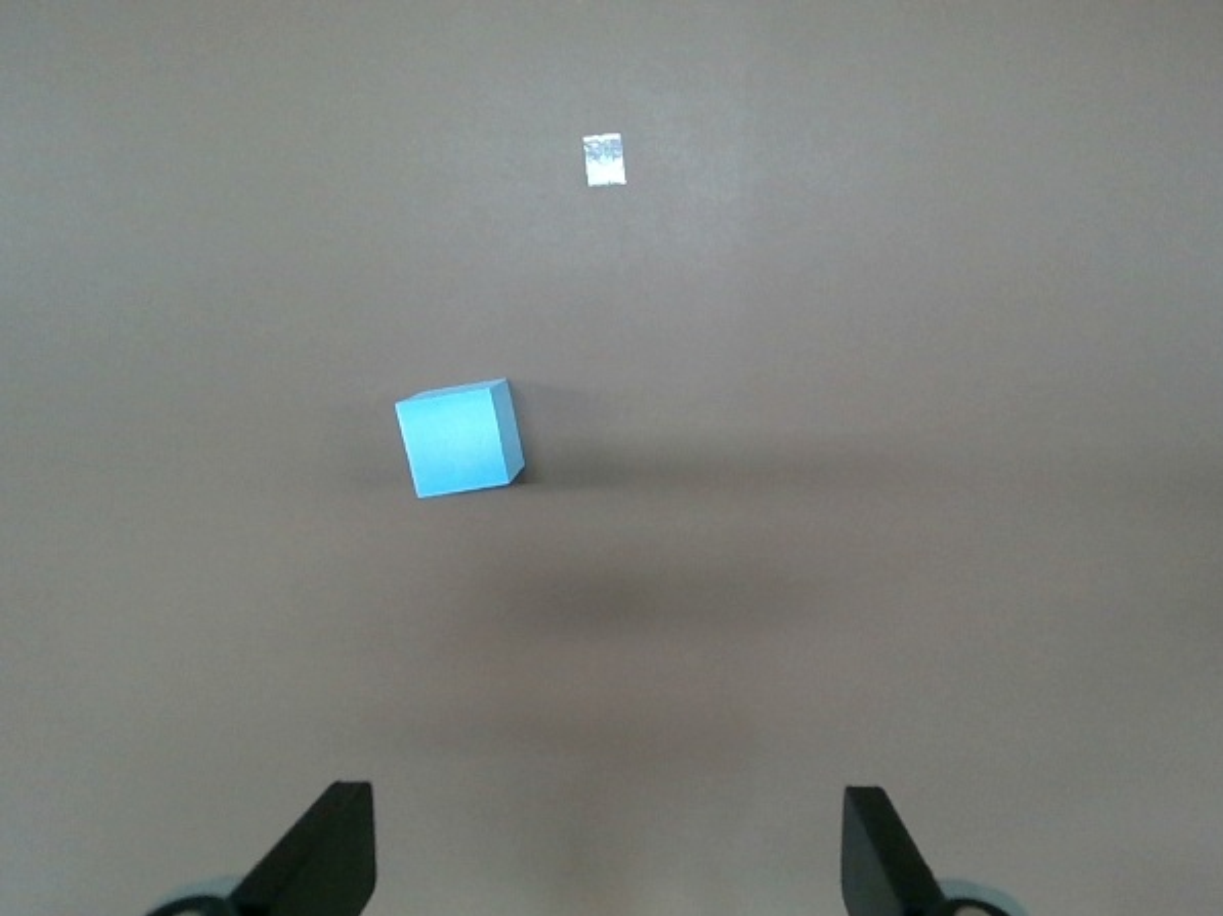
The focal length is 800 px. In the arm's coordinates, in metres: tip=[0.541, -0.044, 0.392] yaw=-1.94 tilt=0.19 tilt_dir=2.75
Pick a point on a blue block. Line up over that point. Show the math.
Blue block: pixel (457, 431)
Spot straight below the gripper: (648, 429)
Offset right in the image ≈ -0.116 m
Offset up in the image ≈ 0.013 m
Image right, in the arm's axes = (cos(yaw), sin(yaw)) = (cos(-1.94), sin(-1.94)) = (-0.361, -0.933)
Image up, in the arm's axes = (-sin(yaw), cos(yaw)) = (0.933, -0.361)
Move = offset right * image right + offset up * image up = -0.116 * (-0.361, -0.933) + 0.013 * (0.933, -0.361) = (0.054, 0.104) m
New position = tip + move = (0.541, -0.044) + (0.054, 0.104) = (0.595, 0.060) m
Distance to move = sqrt(0.054^2 + 0.104^2) = 0.117 m
Lined up already (within 0.02 m)? 0.117 >= 0.02, so no
